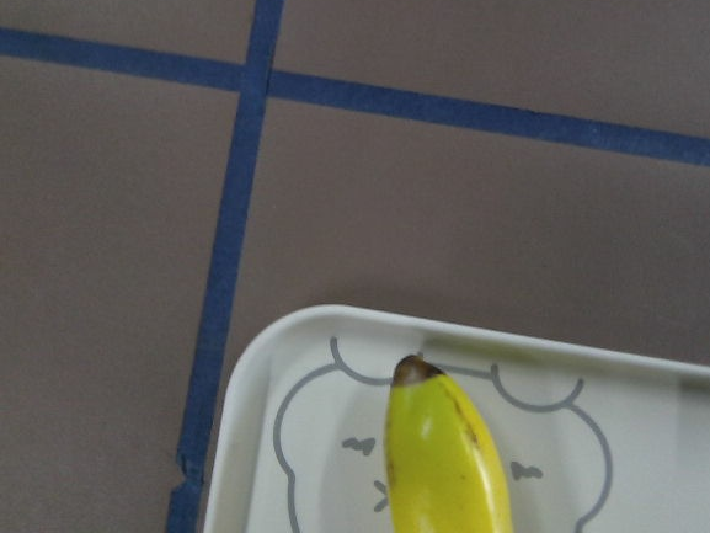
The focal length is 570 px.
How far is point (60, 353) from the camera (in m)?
0.195
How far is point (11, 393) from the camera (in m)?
0.194
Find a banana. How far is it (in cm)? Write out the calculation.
Location: (444, 470)
Edges: (386, 449), (492, 441)
Size in pixels = sqrt((492 - 386)**2 + (449 - 441)**2) = 106 px
Physical size ~ 3.1 cm
Depth = focal length * physical size / size in pixels = 570 * 3.1 / 106 = 16.7 cm
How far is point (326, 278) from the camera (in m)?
0.196
